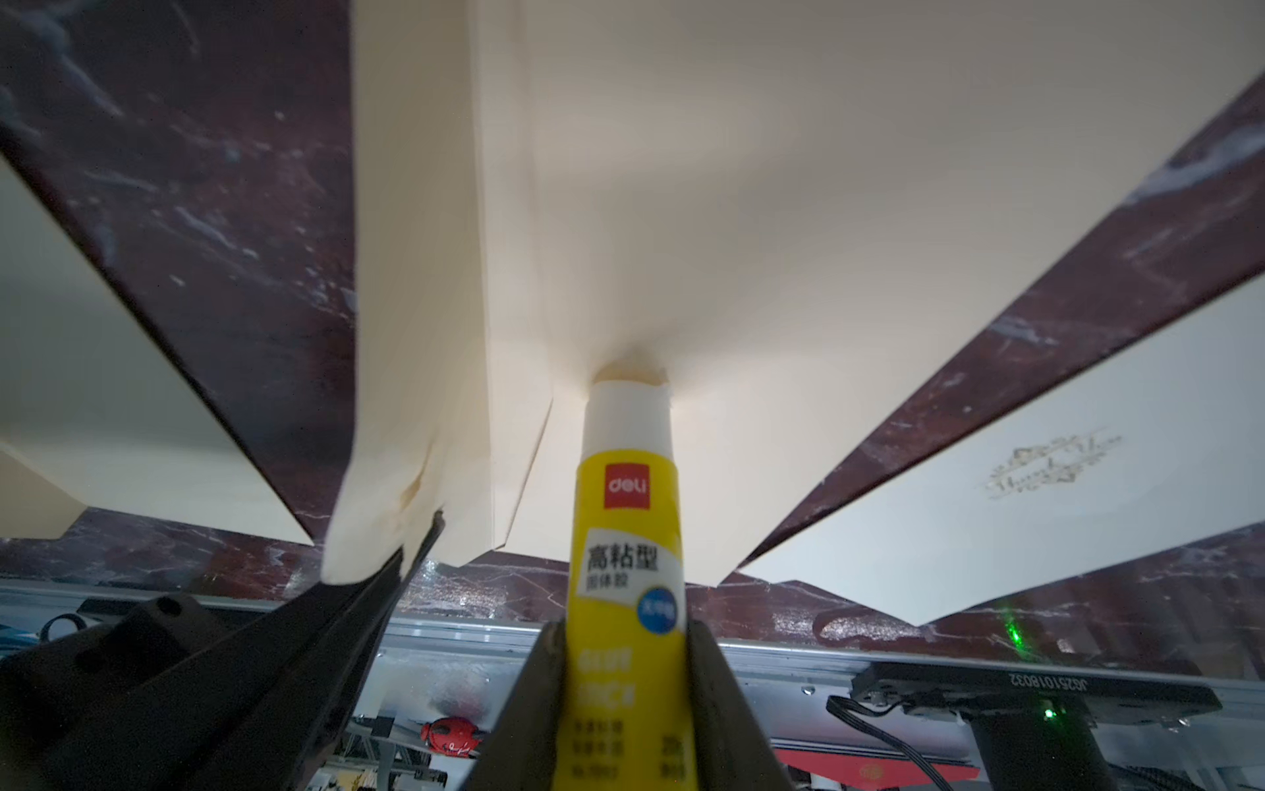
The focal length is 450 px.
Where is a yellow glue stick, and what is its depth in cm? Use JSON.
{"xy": [626, 726], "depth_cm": 7.2}
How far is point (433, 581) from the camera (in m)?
0.261
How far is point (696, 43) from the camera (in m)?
0.067
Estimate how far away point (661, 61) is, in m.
0.070
